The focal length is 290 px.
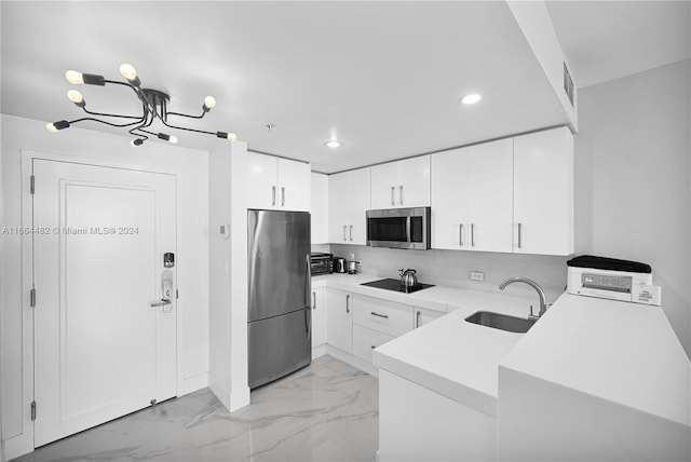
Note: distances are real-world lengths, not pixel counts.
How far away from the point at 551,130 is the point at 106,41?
260cm

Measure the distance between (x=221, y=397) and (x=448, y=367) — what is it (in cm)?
223

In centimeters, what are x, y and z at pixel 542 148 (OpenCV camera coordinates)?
(144, -61, 209)

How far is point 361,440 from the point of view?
6.75ft

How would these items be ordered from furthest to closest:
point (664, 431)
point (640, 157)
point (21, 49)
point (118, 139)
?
1. point (118, 139)
2. point (640, 157)
3. point (21, 49)
4. point (664, 431)

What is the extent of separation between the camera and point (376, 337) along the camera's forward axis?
2.90m

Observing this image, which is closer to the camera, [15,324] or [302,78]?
[302,78]

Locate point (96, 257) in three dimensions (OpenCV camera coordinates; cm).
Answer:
(-194, 21, 223)

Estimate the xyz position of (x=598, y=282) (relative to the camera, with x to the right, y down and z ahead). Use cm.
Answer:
(154, 31, 174)

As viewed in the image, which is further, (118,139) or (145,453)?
(118,139)

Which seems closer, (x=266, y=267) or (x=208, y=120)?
(x=208, y=120)

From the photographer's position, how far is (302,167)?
124 inches

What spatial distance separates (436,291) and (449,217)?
0.73 m

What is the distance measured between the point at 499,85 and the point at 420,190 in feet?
4.75

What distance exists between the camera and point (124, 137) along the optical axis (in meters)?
2.36

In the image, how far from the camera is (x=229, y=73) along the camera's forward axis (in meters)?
1.38

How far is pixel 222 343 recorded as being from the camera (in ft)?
8.45

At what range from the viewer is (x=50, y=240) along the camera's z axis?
6.72ft

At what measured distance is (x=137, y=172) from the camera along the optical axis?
243 cm

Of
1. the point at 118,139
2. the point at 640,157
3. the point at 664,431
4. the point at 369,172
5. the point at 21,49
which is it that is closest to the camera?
the point at 664,431

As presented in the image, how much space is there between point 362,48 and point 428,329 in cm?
148

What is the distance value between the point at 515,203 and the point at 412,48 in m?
1.60

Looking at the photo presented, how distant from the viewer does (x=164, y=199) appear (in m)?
2.55
